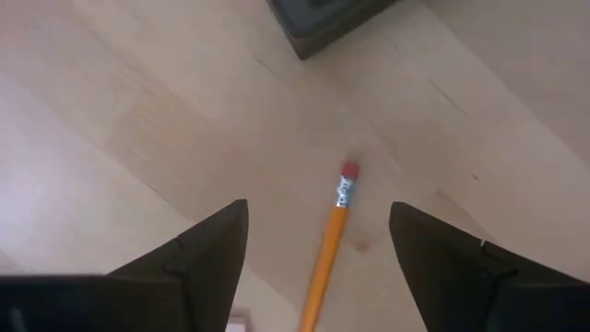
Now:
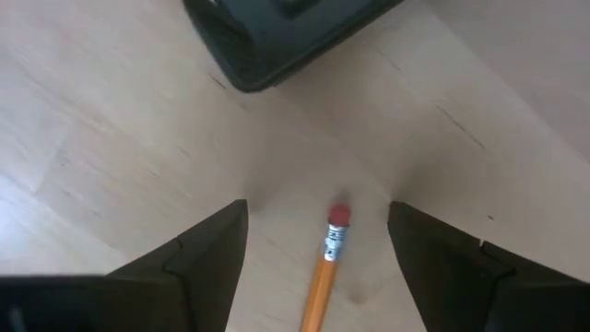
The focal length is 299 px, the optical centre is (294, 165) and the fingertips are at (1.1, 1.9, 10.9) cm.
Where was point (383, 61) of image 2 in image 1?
[389, 45]
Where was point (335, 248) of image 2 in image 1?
[346, 196]
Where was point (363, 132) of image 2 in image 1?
[371, 100]
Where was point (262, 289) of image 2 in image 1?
[281, 234]
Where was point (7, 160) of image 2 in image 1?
[84, 117]
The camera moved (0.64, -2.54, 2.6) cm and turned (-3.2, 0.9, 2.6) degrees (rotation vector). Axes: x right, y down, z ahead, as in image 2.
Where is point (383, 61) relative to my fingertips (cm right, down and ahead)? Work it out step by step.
Match in image 1: (389, 45)
Lens distortion: small
With the camera's turn undone = (389, 45) rotated by (3.2, -0.9, -2.6) degrees = (380, 22)
Disparity in y = 22 - 61 = -39 px
Pixels from centre = 22 - 165 = -143 px
Depth = (focal length * move down - pixels from centre * move ahead) / disparity = (299 * (-2.54) - (-143) * 2.6) / (-39) = (-759.46 - (-371.8)) / (-39) = -387.66 / (-39) = 9.9 cm
Right of the camera = (x - centre x) * depth / focal length = (383 - 294) * 9.9 / 299 = 2.9 cm
Down from the camera = (y - centre y) * depth / focal length = (61 - 165) * 9.9 / 299 = -3.4 cm
From the fingertips = (right, down, depth) - fingertips = (2.9, -3.4, 9.9) - (1.1, 1.9, 10.9) = (1.8, -5.3, -1.0) cm
Is that point where the fingertips would close? no
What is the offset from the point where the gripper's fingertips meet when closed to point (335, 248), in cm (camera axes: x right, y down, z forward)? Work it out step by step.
Match in image 1: (346, 196)
Lens distortion: small
With the camera's turn undone = (346, 196) rotated by (3.2, -0.9, -2.6) degrees = (342, 177)
Disparity in y = 177 - 248 = -71 px
Pixels from centre = 177 - 165 = 12 px
Depth = (focal length * move down - pixels from centre * move ahead) / disparity = (299 * (-2.54) - 12 * 2.6) / (-71) = (-759.46 - 31.2) / (-71) = -790.66 / (-71) = 11.1 cm
Right of the camera = (x - centre x) * depth / focal length = (335 - 294) * 11.1 / 299 = 1.5 cm
Down from the camera = (y - centre y) * depth / focal length = (248 - 165) * 11.1 / 299 = 3.1 cm
From the fingertips = (right, down, depth) - fingertips = (1.5, 3.1, 11.1) - (1.1, 1.9, 10.9) = (0.4, 1.2, 0.2) cm
Is that point where the fingertips would close? maybe
